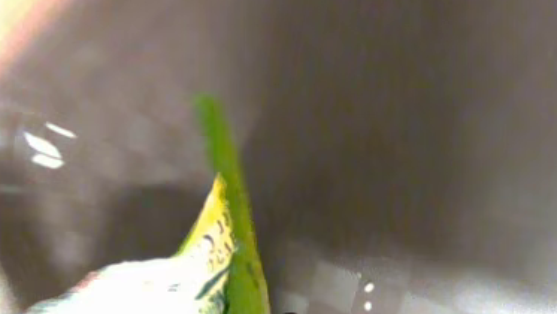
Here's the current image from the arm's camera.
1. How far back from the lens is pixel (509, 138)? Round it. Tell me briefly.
0.12 metres.
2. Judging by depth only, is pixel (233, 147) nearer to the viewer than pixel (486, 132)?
No.
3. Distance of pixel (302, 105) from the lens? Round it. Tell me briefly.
Somewhere near 0.14 metres.
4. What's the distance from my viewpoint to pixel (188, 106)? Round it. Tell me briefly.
Somewhere near 0.16 metres.
